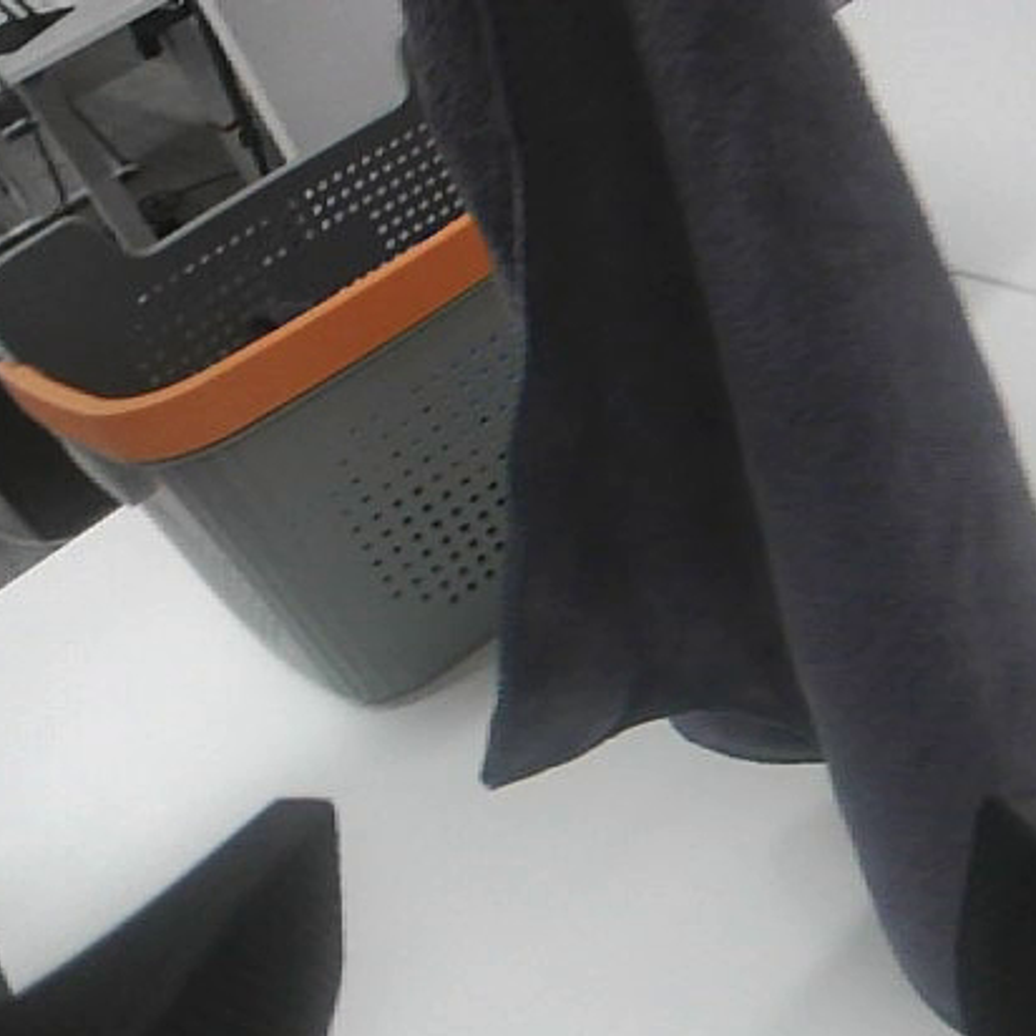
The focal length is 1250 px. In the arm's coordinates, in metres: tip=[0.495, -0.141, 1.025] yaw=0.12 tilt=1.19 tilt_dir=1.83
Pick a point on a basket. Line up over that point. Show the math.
Basket: at (287, 378)
Going straight down, the gripper lands: below the image
Offset right in the image ≈ -0.181 m
Offset up in the image ≈ 0.333 m
Image right, in the arm's axes = (cos(yaw), sin(yaw)) = (cos(0.12), sin(0.12)) = (0.993, 0.120)
Image up, in the arm's axes = (-sin(yaw), cos(yaw)) = (-0.120, 0.993)
Move = offset right · image right + offset up · image up = -0.181 · (0.993, 0.120) + 0.333 · (-0.120, 0.993) = (-0.220, 0.309) m
Target = tip + move = (0.495, -0.141) + (-0.220, 0.309) = (0.275, 0.168) m
Length of the move = √((-0.220)² + 0.309²) = 0.379 m
Lined up before the move (within 0.02 m)? 0.379 ≥ 0.02, so no
